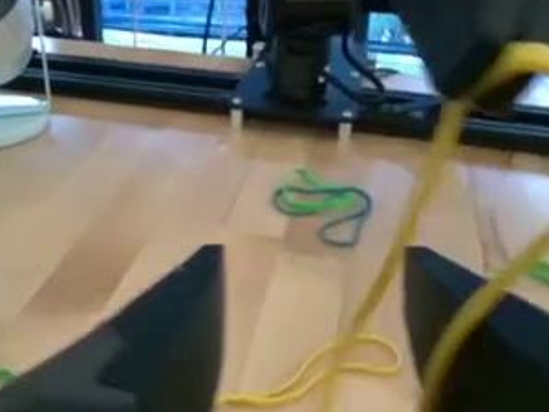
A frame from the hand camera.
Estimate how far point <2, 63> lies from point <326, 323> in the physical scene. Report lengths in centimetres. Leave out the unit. 36.0
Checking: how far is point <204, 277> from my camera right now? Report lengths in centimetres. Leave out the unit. 9.0
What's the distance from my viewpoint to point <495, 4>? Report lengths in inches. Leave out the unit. 3.0
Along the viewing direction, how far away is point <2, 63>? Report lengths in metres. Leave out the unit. 0.501
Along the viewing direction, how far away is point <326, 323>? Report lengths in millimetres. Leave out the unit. 365
